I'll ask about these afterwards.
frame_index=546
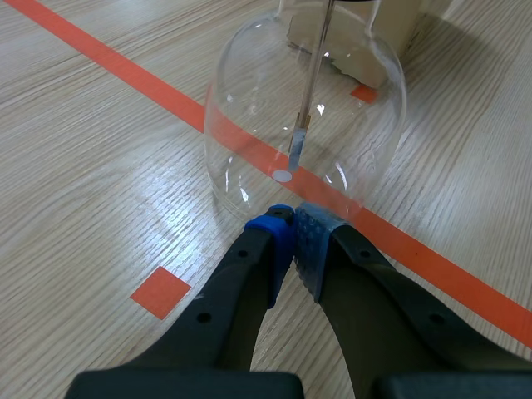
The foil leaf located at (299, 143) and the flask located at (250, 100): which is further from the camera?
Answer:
flask
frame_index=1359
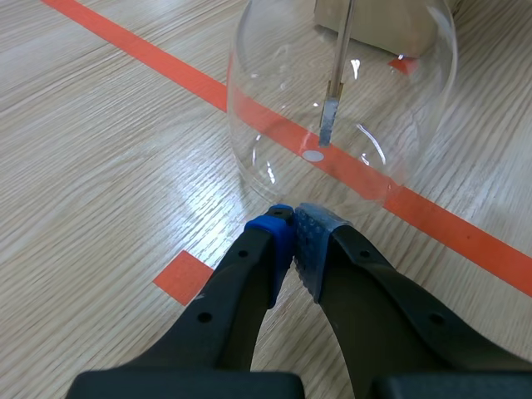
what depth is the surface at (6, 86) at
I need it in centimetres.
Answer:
21.6
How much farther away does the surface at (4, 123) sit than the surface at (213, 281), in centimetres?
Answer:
9.9
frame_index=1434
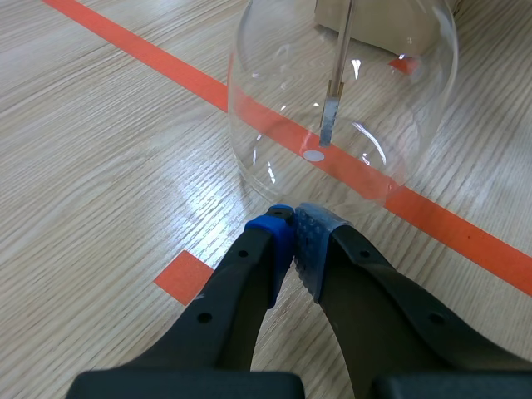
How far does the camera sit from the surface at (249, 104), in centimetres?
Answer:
20.7
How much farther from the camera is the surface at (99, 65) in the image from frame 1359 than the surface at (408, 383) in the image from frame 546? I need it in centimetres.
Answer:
18.5
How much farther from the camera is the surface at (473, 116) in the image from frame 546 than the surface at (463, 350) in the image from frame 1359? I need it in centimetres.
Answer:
18.9
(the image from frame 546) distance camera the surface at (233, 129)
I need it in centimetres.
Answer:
21.7
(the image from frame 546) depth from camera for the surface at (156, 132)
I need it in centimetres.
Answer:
20.9
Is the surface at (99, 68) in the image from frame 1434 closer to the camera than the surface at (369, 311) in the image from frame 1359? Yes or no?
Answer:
no
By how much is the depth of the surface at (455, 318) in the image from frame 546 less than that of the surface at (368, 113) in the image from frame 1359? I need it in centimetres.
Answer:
14.3
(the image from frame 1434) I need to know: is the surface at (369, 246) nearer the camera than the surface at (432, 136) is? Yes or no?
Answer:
yes
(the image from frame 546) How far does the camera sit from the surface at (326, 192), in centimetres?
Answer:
19.8
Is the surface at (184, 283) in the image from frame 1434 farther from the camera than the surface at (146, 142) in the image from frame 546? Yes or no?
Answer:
no
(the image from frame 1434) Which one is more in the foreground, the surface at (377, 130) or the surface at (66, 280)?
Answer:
surface at (66, 280)
